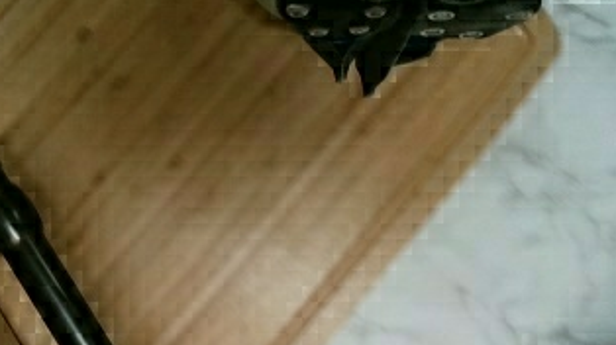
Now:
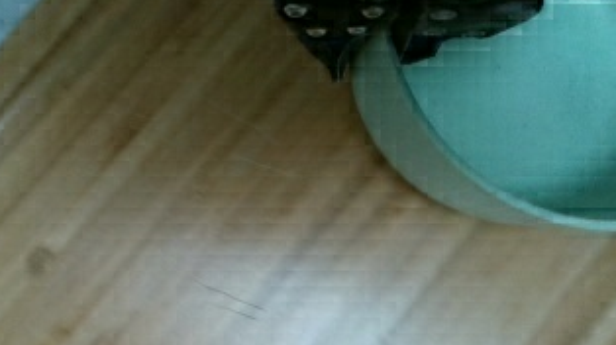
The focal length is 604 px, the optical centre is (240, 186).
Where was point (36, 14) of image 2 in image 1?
out of view
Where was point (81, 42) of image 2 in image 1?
out of view
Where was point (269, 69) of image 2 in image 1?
out of view
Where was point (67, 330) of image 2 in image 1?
[99, 75]
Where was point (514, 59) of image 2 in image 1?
out of view
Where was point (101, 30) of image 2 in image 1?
out of view
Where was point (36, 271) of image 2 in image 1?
[82, 43]
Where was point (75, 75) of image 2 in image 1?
out of view
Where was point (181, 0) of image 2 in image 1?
out of view
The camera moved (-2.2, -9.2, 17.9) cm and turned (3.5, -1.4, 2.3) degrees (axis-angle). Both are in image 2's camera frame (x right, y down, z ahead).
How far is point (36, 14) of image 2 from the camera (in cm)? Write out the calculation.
In image 1: out of view, so can't triangulate
Depth by eye ≈ 22.1 cm
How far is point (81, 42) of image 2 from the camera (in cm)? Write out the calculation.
In image 1: out of view, so can't triangulate
Depth by eye ≈ 21.9 cm
